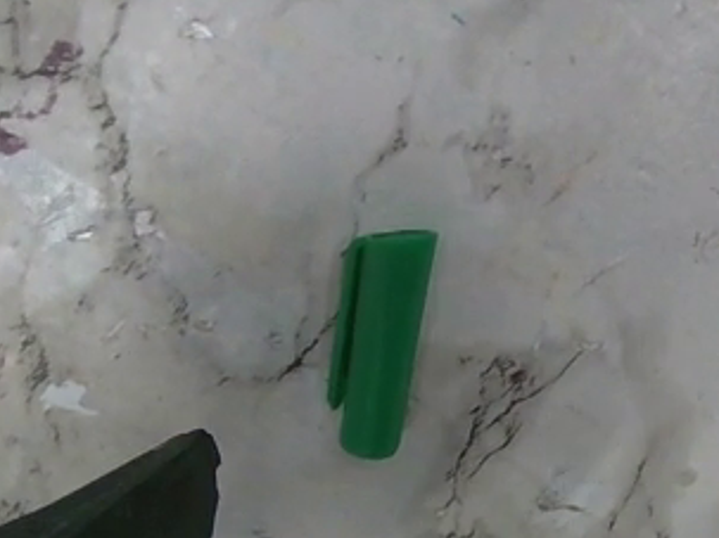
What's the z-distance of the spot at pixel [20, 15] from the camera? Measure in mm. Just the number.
158
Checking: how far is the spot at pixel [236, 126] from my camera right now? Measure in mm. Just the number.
162
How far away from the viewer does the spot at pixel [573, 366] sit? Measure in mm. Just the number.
173
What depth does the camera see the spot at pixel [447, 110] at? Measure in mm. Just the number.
161
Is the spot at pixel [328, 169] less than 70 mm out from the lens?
no
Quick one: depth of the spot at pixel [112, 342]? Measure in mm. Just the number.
171
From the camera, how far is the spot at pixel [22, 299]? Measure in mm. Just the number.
169
